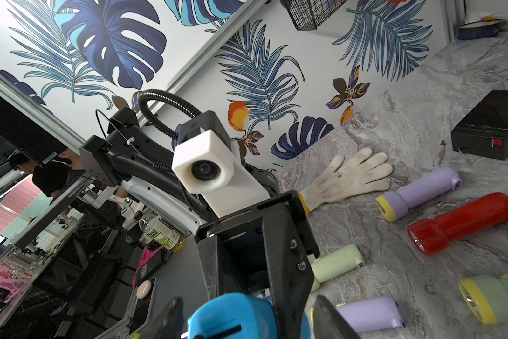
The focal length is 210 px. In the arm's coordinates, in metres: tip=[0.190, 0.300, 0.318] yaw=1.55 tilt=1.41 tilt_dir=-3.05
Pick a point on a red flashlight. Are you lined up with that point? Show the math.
Red flashlight: at (492, 210)
Where the gripper would land if it went straight down: (254, 312)
Offset right in the image ≈ 0.212 m
Offset up in the image ≈ 0.170 m
Image right, in the arm's axes = (cos(yaw), sin(yaw)) = (cos(1.55), sin(1.55)) = (0.021, 1.000)
Image up, in the arm's axes = (-sin(yaw), cos(yaw)) = (-1.000, 0.021)
Move = offset right * image right + offset up * image up = 0.212 * (0.021, 1.000) + 0.170 * (-1.000, 0.021) = (-0.166, 0.216) m
Goal = tip + move = (0.190, 0.300) + (-0.166, 0.216) = (0.024, 0.516) m
Length of the move = sqrt((-0.166)^2 + 0.216^2) = 0.272 m
Lined up (within 0.02 m)? 0.272 >= 0.02, so no
